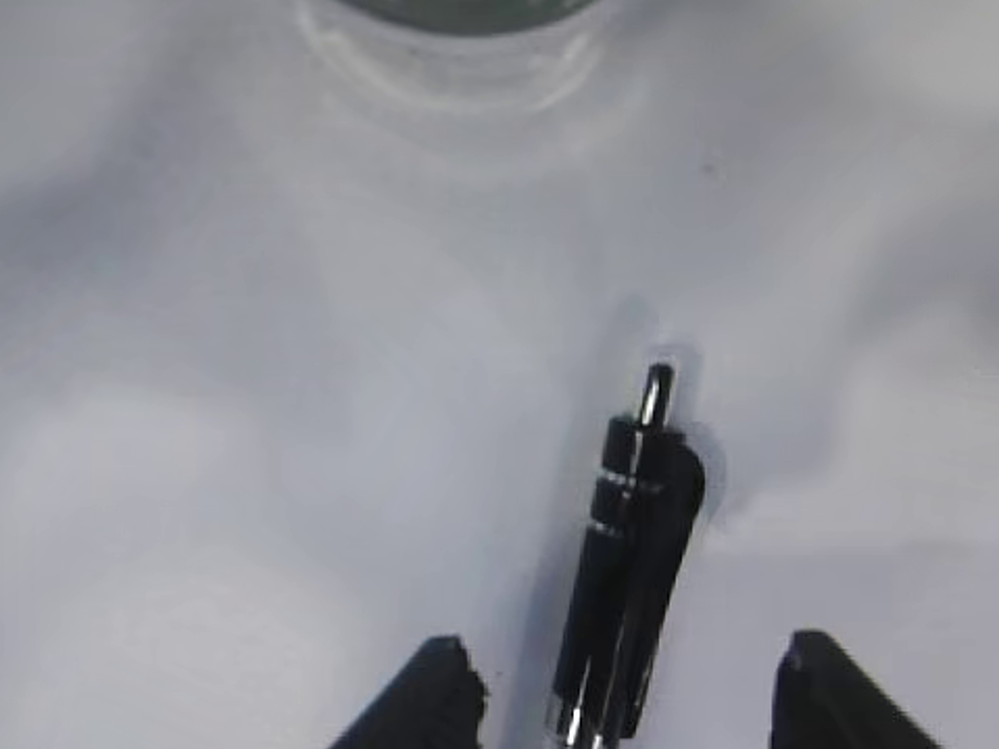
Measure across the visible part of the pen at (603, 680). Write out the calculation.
Physical span ≈ 1.5 cm
Edge pixels: (556, 670), (648, 690)
Apparent span = √((648 - 556)² + (690 - 670)²) = 94 px
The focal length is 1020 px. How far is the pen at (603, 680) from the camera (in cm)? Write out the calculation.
Distance = focal length · physical span / apparent span = 1020 · 1.5 / 94 = 16.3 cm
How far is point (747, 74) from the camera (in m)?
0.15
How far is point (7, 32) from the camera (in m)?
0.14
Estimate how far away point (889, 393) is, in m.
0.16
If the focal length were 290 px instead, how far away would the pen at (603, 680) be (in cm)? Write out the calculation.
Distance = focal length · physical span / apparent span = 290 · 1.5 / 94 = 4.6 cm
